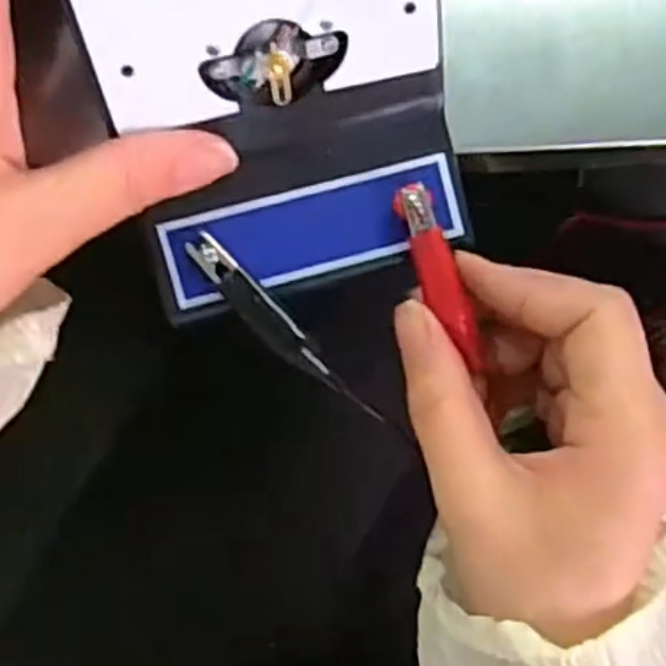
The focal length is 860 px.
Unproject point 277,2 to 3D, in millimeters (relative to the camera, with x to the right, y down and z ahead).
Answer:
(-14, -85, 223)

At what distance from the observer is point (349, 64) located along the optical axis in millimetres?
239

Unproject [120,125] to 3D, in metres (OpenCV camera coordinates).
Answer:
(-0.056, -0.055, 0.234)

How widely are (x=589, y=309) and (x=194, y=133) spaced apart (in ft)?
0.388

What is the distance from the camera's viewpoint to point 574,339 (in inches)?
9.25

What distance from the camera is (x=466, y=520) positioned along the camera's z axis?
24.3 centimetres

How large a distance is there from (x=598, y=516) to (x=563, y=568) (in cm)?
1.8

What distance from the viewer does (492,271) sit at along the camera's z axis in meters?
0.249

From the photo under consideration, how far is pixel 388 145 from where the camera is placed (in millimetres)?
258

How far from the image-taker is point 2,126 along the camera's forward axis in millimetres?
216

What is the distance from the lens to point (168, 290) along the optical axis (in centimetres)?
25.4

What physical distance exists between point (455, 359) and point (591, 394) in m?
0.040

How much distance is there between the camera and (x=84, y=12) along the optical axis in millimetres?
212

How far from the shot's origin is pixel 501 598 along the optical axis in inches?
9.50

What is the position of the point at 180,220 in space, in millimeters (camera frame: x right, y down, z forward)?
(-44, -33, 253)
